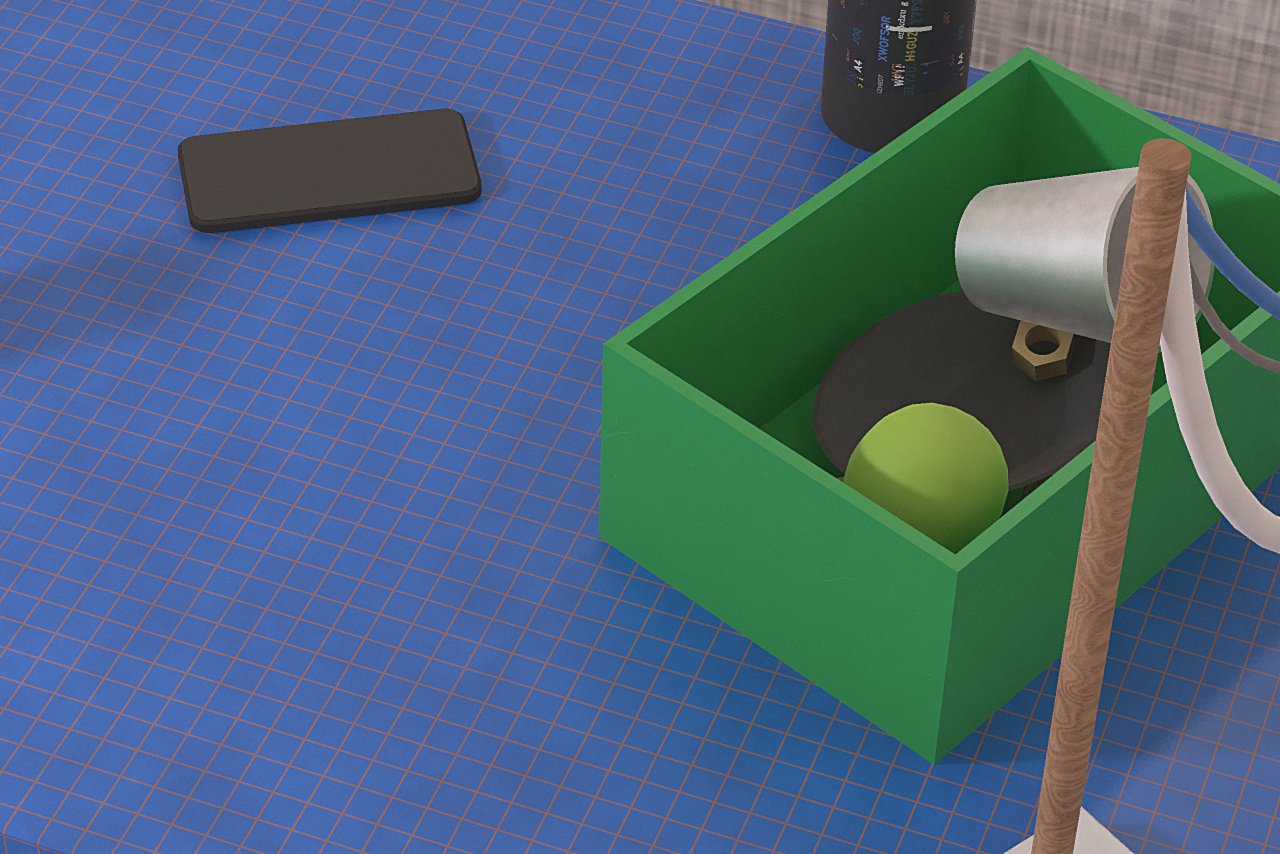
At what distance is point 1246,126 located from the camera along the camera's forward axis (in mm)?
2213

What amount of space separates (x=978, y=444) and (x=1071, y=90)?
0.827 feet

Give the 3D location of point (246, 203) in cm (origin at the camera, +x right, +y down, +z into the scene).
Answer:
(-19.9, -11.3, 176.5)

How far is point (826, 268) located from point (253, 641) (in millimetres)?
319

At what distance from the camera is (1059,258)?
155.1 cm

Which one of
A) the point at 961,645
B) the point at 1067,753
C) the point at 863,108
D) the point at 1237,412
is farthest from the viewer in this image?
the point at 863,108

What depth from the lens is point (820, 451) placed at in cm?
165.1

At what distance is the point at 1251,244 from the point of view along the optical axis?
164.2cm

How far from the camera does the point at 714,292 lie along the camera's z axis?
5.133 ft

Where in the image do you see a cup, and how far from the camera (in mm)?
(1057, 250), 1552 mm

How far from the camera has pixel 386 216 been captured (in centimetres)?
177.3

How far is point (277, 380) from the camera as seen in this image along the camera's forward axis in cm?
168.2

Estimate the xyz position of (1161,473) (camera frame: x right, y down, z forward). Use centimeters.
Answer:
(23.1, 2.1, 154.6)

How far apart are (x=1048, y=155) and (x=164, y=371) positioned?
1.454 ft

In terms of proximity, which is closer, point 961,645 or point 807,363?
point 961,645

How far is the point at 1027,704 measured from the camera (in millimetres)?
1541

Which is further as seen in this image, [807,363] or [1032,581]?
[807,363]

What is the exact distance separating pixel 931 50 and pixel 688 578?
35.0 centimetres
